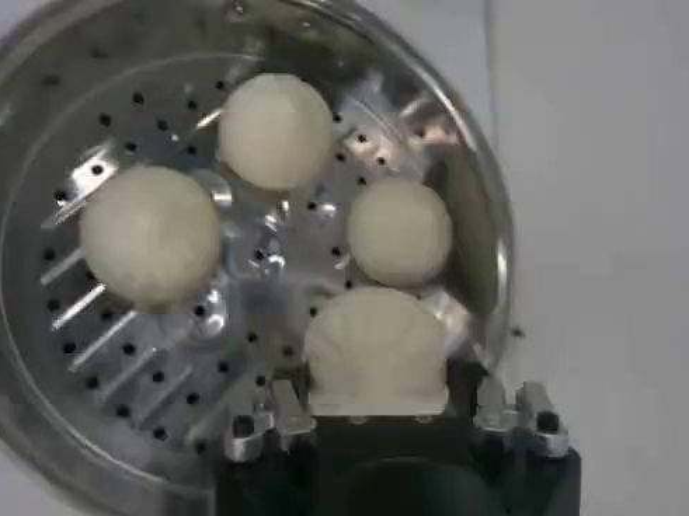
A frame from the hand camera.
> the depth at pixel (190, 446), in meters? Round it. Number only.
0.27
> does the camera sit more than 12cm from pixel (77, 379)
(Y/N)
Y
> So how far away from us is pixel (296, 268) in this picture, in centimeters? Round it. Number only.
31
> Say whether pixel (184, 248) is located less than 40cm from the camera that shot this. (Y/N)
Y
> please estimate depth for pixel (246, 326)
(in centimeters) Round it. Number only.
30
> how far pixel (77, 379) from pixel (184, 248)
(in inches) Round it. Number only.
4
